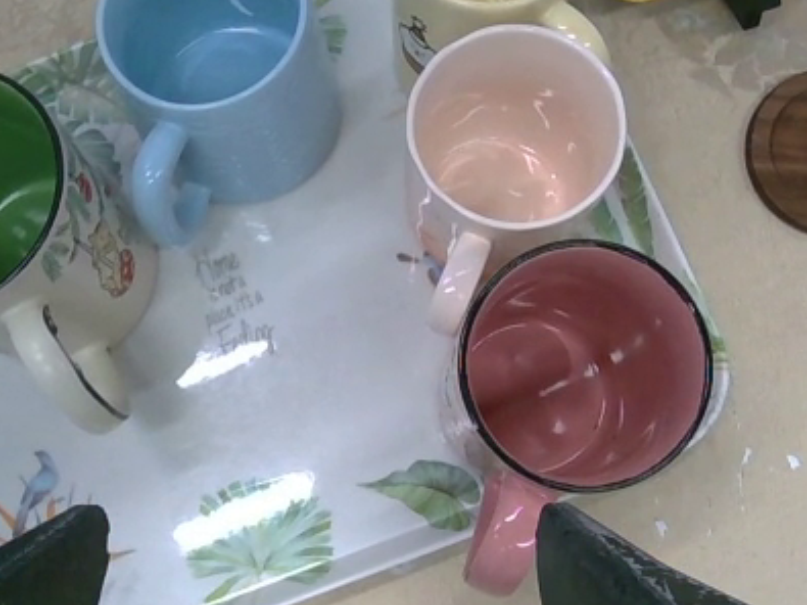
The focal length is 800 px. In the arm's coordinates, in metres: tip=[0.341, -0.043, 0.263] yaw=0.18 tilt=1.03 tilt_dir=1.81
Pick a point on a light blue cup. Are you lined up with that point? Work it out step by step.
Light blue cup: pixel (205, 23)
Where the gripper would land if lowered vertically: (382, 538)
Error right in the picture: about -0.089 m
Error up in the picture: about 0.256 m
Picture right, in the arm's axes = (cos(yaw), sin(yaw)) = (cos(0.18), sin(0.18)) = (0.984, 0.179)
Picture up, in the arm's axes = (-sin(yaw), cos(yaw)) = (-0.179, 0.984)
Move = error right * picture right + error up * picture up = -0.089 * (0.984, 0.179) + 0.256 * (-0.179, 0.984) = (-0.133, 0.236) m
New position = tip + move = (0.341, -0.043) + (-0.133, 0.236) = (0.208, 0.193) m
Distance to move = sqrt((-0.133)^2 + 0.236^2) = 0.271 m
Lined up (within 0.02 m)? 0.271 >= 0.02, so no
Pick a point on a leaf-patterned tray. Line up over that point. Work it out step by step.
Leaf-patterned tray: pixel (282, 469)
Where the gripper would land if lowered vertically: (382, 538)
Error right in the picture: about -0.049 m
Error up in the picture: about 0.033 m
Picture right, in the arm's axes = (cos(yaw), sin(yaw)) = (cos(0.18), sin(0.18)) = (0.984, 0.179)
Picture up, in the arm's axes = (-sin(yaw), cos(yaw)) = (-0.179, 0.984)
Move = error right * picture right + error up * picture up = -0.049 * (0.984, 0.179) + 0.033 * (-0.179, 0.984) = (-0.054, 0.024) m
New position = tip + move = (0.341, -0.043) + (-0.054, 0.024) = (0.287, -0.019) m
Distance to move = sqrt((-0.054)^2 + 0.024^2) = 0.059 m
Already lined up (within 0.02 m)? 0.059 >= 0.02, so no
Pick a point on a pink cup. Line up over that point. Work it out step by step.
Pink cup: pixel (583, 373)
Where the gripper would land if lowered vertically: (382, 538)
Error right in the picture: about 0.097 m
Error up in the picture: about 0.078 m
Picture right, in the arm's axes = (cos(yaw), sin(yaw)) = (cos(0.18), sin(0.18)) = (0.984, 0.179)
Picture up, in the arm's axes = (-sin(yaw), cos(yaw)) = (-0.179, 0.984)
Move = error right * picture right + error up * picture up = 0.097 * (0.984, 0.179) + 0.078 * (-0.179, 0.984) = (0.081, 0.094) m
New position = tip + move = (0.341, -0.043) + (0.081, 0.094) = (0.422, 0.051) m
Distance to move = sqrt(0.081^2 + 0.094^2) = 0.124 m
Already lined up (within 0.02 m)? 0.124 >= 0.02, so no
